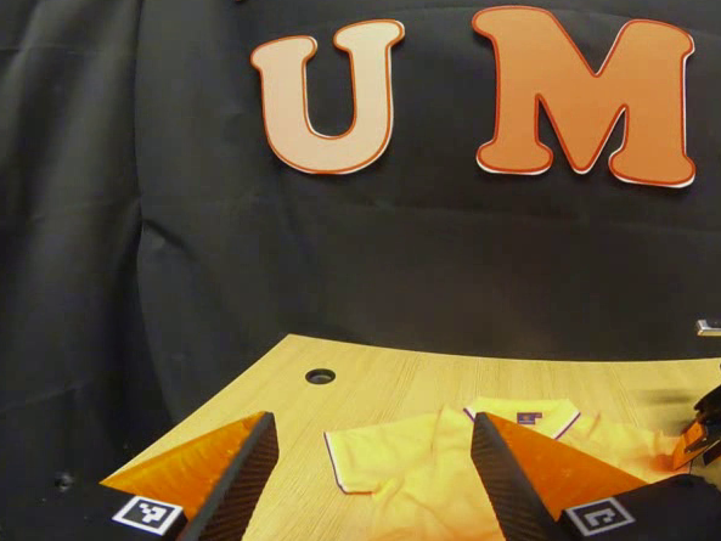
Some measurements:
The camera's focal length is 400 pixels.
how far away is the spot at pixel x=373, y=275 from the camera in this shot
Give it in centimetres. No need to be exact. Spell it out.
seventy-five centimetres
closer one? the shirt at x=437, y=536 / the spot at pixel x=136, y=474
the spot at pixel x=136, y=474
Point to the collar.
x=524, y=411
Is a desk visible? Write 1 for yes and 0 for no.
1
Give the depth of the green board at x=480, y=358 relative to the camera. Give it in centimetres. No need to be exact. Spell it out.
no green board in this image
